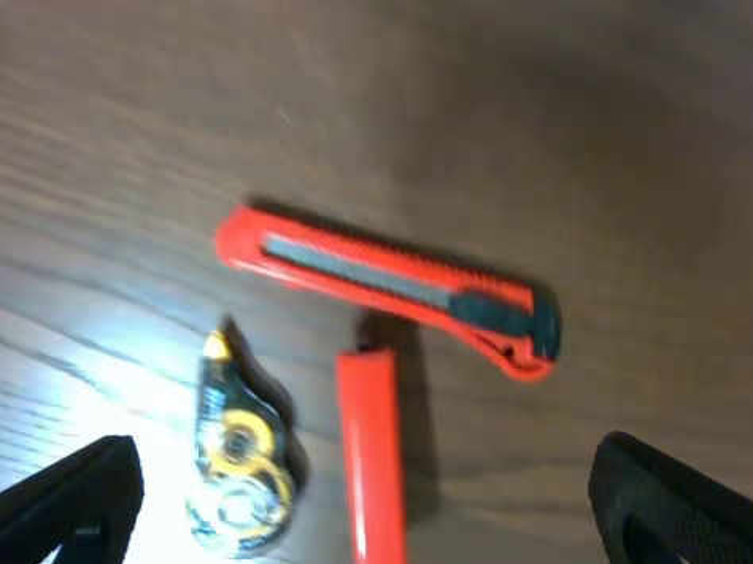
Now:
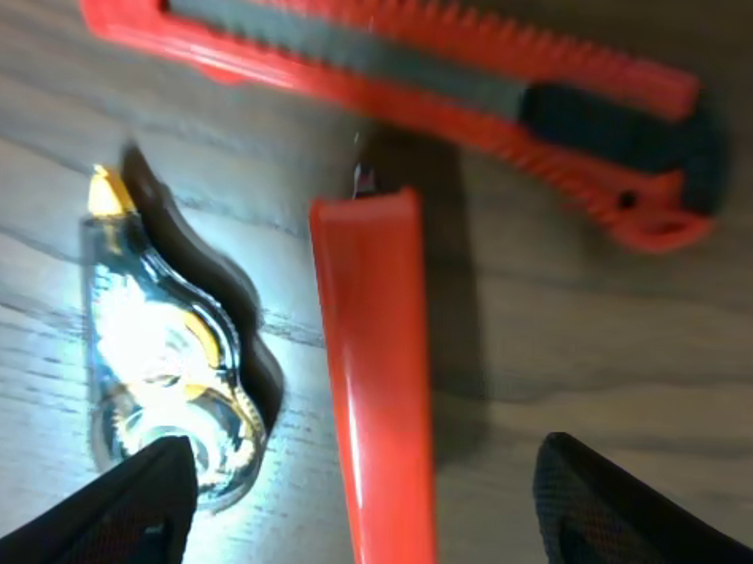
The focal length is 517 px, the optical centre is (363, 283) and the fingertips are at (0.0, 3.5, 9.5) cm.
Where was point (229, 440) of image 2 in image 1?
[273, 505]
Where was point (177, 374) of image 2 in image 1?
[244, 456]
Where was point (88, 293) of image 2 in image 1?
[198, 403]
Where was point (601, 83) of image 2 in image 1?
[487, 293]
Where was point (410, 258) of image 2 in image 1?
[389, 385]
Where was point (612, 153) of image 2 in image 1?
[496, 327]
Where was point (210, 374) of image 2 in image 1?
[265, 457]
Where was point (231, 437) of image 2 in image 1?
[274, 502]
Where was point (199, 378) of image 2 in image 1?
[258, 460]
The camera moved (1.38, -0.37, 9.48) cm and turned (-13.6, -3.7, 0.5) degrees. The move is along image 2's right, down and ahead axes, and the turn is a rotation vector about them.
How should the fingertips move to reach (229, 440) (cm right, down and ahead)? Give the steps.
Match in image 1: (273, 505)
Lens distortion: small
Corrected for the turn = (273, 505) rotated by (13.6, 3.7, -0.5) degrees = (313, 370)
Shift in x = 313 - 229 = 84 px
Pixels from centre = 313 - 363 = -50 px
Depth = (focal length · move right - pixels from centre · move ahead) / shift = (517 · 1.38 - (-50) · 9.48) / 84 = (713.46 - (-474)) / 84 = 1187.46 / 84 = 14.1 cm
Right of the camera = (x - centre x) · depth / focal length = (229 - 363) · 14.1 / 517 = -3.7 cm
Down from the camera = (y - centre y) · depth / focal length = (440 - 283) · 14.1 / 517 = 4.3 cm
From the fingertips = (right, down, depth) - fingertips = (-3.7, 4.3, 14.1) - (0.0, 3.5, 9.5) = (-3.7, 0.8, 4.6) cm
Between the fingers? no
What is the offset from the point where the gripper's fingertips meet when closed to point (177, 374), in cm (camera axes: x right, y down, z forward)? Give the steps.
Match in image 1: (244, 456)
Lens distortion: small
Corrected for the turn = (244, 456) rotated by (13.6, 3.7, -0.5) degrees = (285, 327)
Shift in x = 285 - 177 = 108 px
Pixels from centre = 285 - 363 = -78 px
Depth = (focal length · move right - pixels from centre · move ahead) / shift = (517 · 1.38 - (-78) · 9.48) / 108 = (713.46 - (-739.44)) / 108 = 1452.9 / 108 = 13.5 cm
Right of the camera = (x - centre x) · depth / focal length = (177 - 363) · 13.5 / 517 = -4.9 cm
Down from the camera = (y - centre y) · depth / focal length = (374 - 283) · 13.5 / 517 = 2.4 cm
From the fingertips = (right, down, depth) - fingertips = (-4.9, 2.4, 13.5) - (0.0, 3.5, 9.5) = (-4.9, -1.1, 4.0) cm
Between the fingers? no
